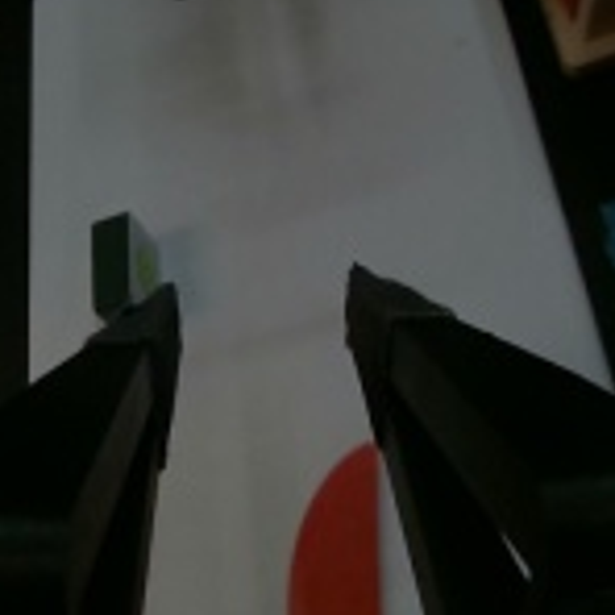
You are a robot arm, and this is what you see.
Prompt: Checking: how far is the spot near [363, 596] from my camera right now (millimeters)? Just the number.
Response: 282

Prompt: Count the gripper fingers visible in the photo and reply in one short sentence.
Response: There are two gripper fingers visible.

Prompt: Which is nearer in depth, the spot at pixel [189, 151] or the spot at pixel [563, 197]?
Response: spot at pixel [563, 197]

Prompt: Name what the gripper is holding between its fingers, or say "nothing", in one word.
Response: Nothing

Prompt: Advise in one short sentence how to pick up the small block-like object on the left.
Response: Center the open fingers around its opposite sides, then close them gently before lifting.

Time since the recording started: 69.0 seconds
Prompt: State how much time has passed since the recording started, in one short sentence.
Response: 69.0 seconds have passed since the recording started.

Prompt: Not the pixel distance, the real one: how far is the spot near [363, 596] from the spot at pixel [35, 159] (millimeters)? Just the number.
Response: 266

